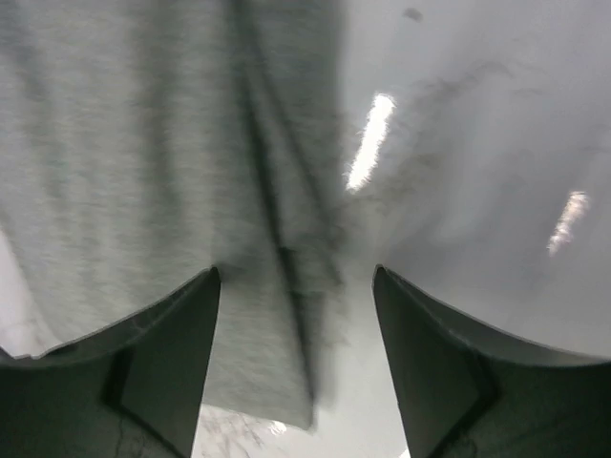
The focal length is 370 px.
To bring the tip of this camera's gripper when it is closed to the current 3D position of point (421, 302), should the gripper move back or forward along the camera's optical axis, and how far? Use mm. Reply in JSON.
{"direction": "back", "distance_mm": 42}

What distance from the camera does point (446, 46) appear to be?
11.9 centimetres

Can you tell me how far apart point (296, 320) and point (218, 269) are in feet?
0.145

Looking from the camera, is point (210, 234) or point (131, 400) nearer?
point (131, 400)

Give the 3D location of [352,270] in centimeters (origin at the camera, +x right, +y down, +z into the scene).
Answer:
(2.1, 1.7, 15.8)

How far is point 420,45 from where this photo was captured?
12.2 cm

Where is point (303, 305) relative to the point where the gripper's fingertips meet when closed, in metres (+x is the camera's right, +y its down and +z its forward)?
(0.002, 0.015, 0.025)

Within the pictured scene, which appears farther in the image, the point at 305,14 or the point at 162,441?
the point at 305,14

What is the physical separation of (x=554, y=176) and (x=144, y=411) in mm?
131

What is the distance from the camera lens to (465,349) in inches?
2.95

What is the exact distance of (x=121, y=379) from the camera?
7.0 cm

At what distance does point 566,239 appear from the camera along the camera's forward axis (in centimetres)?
11.8

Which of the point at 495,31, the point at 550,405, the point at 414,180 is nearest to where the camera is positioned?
the point at 550,405

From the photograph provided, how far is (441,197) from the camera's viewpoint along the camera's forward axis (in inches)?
5.23

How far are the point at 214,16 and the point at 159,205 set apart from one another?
8.2 centimetres

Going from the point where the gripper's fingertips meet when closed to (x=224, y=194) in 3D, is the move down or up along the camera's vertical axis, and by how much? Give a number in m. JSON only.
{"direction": "up", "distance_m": 0.036}

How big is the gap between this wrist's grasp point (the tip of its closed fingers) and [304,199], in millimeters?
34

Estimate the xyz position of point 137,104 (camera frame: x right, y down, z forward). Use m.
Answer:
(-0.072, -0.055, 0.161)

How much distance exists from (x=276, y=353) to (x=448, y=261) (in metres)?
0.089

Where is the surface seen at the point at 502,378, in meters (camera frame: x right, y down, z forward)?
(0.032, 0.024, 0.059)

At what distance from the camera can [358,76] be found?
134mm

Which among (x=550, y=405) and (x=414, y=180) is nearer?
(x=550, y=405)

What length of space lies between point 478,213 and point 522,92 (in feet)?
0.132

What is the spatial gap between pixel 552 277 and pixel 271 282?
0.106m

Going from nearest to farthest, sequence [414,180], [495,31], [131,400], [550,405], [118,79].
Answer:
[550,405] < [131,400] < [495,31] < [414,180] < [118,79]

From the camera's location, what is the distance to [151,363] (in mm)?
83

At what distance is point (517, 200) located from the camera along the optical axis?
0.122 m
